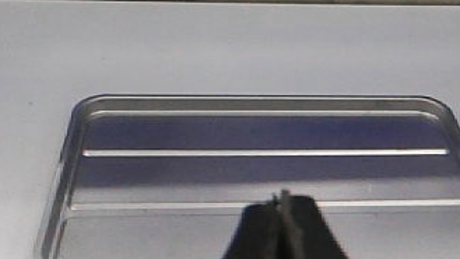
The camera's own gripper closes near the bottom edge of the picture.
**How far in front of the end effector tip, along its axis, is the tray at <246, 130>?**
About 11.4 in along the axis.

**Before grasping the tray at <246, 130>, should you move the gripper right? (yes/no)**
No.

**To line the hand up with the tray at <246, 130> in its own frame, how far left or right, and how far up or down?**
It's 0.7 in left and 4.7 in down.

